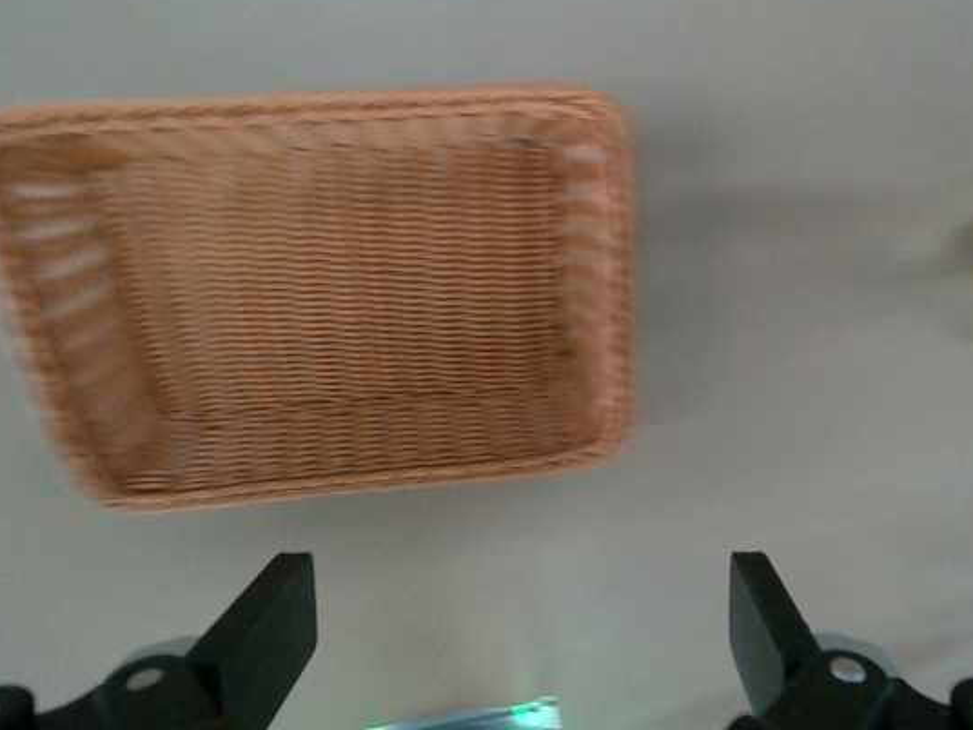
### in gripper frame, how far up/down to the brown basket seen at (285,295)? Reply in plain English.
It's 4.1 cm up in the gripper's frame.

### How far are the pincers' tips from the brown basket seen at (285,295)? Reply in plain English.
About 34.1 cm.

